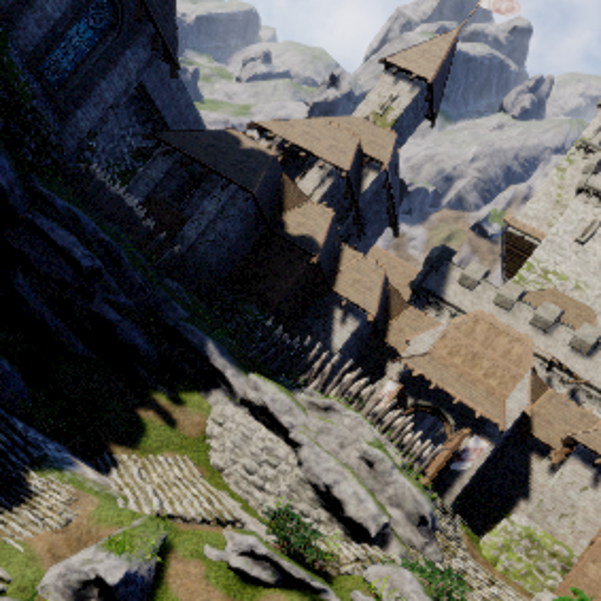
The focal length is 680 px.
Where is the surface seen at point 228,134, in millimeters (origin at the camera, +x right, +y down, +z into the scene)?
(-3780, -7986, 37130)

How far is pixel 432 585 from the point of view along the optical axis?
16.4 metres

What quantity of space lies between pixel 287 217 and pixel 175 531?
2158 centimetres

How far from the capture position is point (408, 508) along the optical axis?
77.7ft

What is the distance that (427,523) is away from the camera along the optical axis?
23524mm

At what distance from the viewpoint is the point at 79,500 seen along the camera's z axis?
58.2 ft

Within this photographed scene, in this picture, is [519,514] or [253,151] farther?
[253,151]

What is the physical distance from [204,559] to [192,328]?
36.6ft

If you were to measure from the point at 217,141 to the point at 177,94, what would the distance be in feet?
45.2

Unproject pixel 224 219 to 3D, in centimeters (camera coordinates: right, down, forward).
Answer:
(-366, -347, 3327)

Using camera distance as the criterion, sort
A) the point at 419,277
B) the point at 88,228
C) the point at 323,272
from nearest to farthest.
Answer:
the point at 88,228
the point at 323,272
the point at 419,277

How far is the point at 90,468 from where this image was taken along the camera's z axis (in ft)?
68.0

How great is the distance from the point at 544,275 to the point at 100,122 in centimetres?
3904

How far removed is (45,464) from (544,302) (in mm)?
38998

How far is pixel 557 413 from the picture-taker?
35.1m

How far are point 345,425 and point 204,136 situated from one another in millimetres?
18110

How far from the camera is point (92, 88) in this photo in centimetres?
2787

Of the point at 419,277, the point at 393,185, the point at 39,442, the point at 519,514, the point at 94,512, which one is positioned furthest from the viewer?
the point at 419,277

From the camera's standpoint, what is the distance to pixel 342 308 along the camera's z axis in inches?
1436

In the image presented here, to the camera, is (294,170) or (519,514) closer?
(519,514)

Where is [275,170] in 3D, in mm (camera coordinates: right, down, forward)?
(-1379, -6101, 36326)

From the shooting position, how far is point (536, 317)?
4871 cm

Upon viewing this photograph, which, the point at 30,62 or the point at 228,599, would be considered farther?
the point at 30,62
